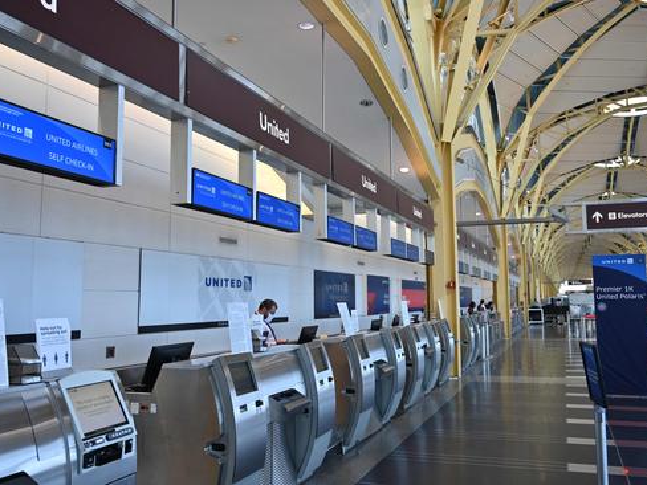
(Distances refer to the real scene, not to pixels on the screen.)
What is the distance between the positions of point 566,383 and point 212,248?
614 cm

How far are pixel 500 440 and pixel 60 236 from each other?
4656 mm

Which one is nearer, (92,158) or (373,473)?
(92,158)

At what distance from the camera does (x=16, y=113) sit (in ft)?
9.40

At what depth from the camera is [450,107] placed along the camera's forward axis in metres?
10.8

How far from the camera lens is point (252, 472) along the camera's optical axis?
3492 mm

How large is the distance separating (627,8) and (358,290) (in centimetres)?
1369

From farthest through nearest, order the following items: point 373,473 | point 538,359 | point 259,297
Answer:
1. point 538,359
2. point 259,297
3. point 373,473

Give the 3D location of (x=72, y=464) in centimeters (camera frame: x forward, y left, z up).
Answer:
(223, 94, -83)

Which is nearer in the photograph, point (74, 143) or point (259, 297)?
point (74, 143)

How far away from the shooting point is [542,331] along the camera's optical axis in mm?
24330

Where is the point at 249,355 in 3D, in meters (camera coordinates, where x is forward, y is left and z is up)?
(3.61, 0.45, -0.70)

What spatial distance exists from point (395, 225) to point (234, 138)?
35.5 feet

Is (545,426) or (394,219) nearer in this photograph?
(545,426)

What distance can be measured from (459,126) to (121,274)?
761 centimetres

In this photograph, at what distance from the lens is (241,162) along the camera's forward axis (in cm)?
483

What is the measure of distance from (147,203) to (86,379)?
4.32 metres

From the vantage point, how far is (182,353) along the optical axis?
436cm

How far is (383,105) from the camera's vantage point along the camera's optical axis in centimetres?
837

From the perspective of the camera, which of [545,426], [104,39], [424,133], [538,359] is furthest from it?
[538,359]

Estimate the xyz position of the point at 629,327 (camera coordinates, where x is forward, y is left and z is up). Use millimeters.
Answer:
(8174, -4427, -1239)

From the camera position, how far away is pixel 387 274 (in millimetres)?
14021

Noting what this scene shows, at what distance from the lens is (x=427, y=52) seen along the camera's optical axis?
34.1ft
